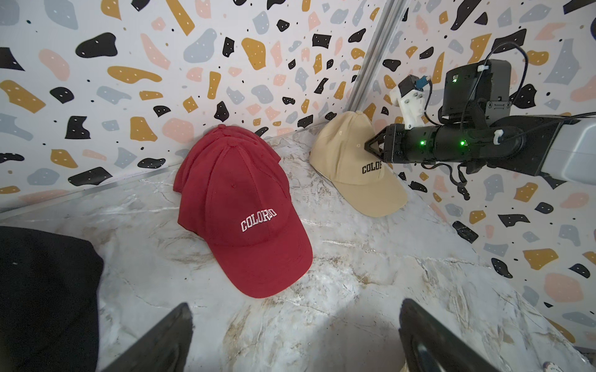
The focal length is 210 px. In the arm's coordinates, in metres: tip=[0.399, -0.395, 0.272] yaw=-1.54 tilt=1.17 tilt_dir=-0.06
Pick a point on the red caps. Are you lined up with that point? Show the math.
Red caps: at (238, 205)
Going straight down, the gripper lands at: (260, 354)
Offset right in the picture: about -0.054 m
Offset up in the picture: about 0.167 m
Picture right, in the arm's axes = (cos(yaw), sin(yaw)) = (cos(-1.54), sin(-1.54)) = (0.031, -1.000)
Picture up, in the arm's axes = (-sin(yaw), cos(yaw)) = (1.000, 0.031)
Move = offset right * picture right + offset up * picture up = -0.054 * (0.031, -1.000) + 0.167 * (1.000, 0.031) = (0.165, 0.059) m
Goal = tip + move = (0.399, -0.395) + (0.165, 0.059) = (0.564, -0.336) m
Length of the move = sqrt(0.165^2 + 0.059^2) = 0.175 m
Lined up (within 0.02 m)? 0.175 >= 0.02, so no
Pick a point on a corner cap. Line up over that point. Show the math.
Corner cap: at (348, 154)
Going straight down, the gripper lands at: (260, 354)
Offset right in the picture: about 0.158 m
Offset up in the picture: about 0.335 m
Picture right, in the arm's axes = (cos(yaw), sin(yaw)) = (cos(-1.54), sin(-1.54)) = (0.031, -1.000)
Picture up, in the arm's axes = (-sin(yaw), cos(yaw)) = (1.000, 0.031)
Move = offset right * picture right + offset up * picture up = 0.158 * (0.031, -1.000) + 0.335 * (1.000, 0.031) = (0.340, -0.148) m
Goal = tip + move = (0.399, -0.395) + (0.340, -0.148) = (0.739, -0.543) m
Length of the move = sqrt(0.340^2 + (-0.148)^2) = 0.371 m
Lined up before moving (within 0.02 m)? 0.371 >= 0.02, so no
